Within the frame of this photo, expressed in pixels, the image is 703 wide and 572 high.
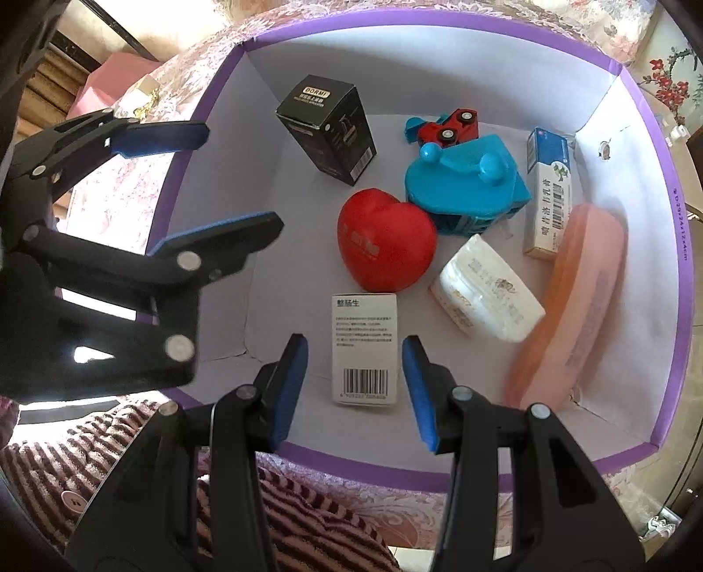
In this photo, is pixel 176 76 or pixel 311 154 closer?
pixel 311 154

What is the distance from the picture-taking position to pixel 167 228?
0.13 meters

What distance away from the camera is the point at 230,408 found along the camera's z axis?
0.223ft

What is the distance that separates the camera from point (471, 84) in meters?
0.16

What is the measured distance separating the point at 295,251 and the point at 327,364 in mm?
94

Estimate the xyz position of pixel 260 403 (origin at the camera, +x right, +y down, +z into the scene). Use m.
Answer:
(-0.030, 0.040, 0.075)

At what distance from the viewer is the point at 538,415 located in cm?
6.1

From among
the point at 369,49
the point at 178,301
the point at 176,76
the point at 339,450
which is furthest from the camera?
the point at 176,76

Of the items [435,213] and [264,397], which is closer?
[264,397]

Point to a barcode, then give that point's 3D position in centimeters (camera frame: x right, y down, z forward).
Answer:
[365,382], at (0.6, 6.4, 15.2)

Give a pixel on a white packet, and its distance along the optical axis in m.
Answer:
[488, 290], 0.113 m

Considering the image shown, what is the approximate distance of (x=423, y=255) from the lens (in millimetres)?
152

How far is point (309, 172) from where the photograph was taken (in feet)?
0.74

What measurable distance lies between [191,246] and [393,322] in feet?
0.38

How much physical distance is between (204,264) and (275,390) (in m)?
0.05

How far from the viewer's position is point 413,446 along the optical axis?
10.5 centimetres

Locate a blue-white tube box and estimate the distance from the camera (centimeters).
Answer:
(548,188), 15.7 centimeters

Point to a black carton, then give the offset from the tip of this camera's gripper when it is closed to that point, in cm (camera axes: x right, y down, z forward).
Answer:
[327,128], offset (-1.7, -12.1, 0.9)

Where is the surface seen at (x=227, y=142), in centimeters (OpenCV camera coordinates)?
(-9.2, -9.6, 16.3)

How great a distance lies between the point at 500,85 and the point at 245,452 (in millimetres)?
253

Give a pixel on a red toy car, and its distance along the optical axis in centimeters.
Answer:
(447,130), 16.8 centimeters

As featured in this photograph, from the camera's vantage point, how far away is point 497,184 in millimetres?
137

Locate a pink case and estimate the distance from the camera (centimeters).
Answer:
(576,299), 12.3 centimeters
